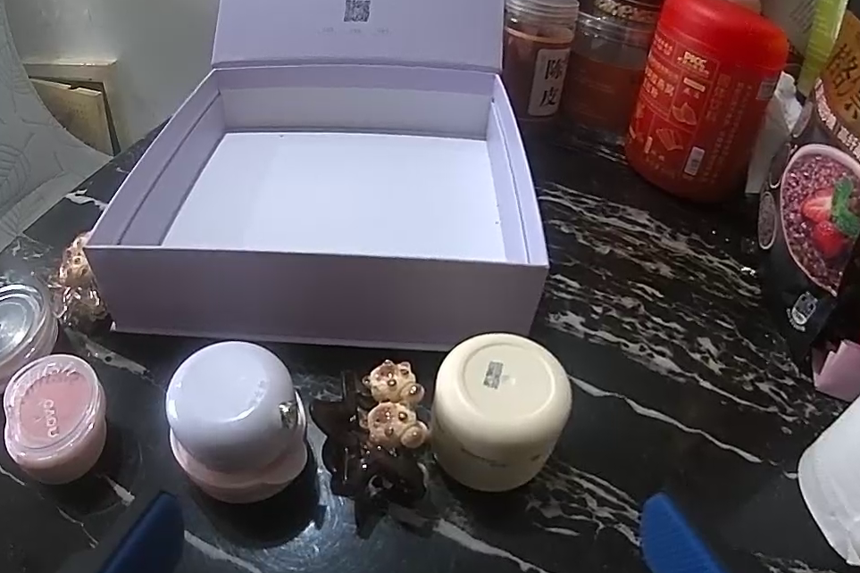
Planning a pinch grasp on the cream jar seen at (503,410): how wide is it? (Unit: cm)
It's about 5.0 cm across.
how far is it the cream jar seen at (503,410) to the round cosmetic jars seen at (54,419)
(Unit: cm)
Somewhere around 18.4 cm.
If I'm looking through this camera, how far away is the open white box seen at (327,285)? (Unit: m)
Its depth is about 0.243 m.
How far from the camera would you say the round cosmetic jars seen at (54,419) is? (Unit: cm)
I'd say 19.6 cm.
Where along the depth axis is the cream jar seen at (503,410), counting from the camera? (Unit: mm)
About 195 mm from the camera.
